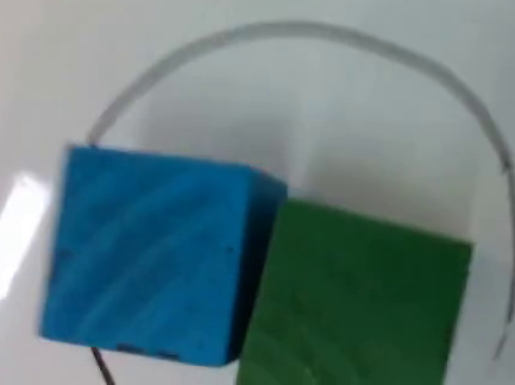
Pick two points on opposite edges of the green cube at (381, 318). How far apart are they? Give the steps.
True size ≈ 4.7 cm
Endpoints: (260, 290), (452, 335)
Size in the image = √((452 - 260)² + (335 - 290)²) = 197 px
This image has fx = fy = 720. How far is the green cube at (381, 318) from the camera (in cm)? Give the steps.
Distance = focal length · true size / size in the image = 720 · 4.7 / 197 = 17.2 cm
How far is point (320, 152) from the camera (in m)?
0.23
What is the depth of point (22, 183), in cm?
23.8
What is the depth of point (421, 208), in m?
0.22
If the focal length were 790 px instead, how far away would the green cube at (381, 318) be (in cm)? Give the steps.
Distance = focal length · true size / size in the image = 790 · 4.7 / 197 = 18.8 cm
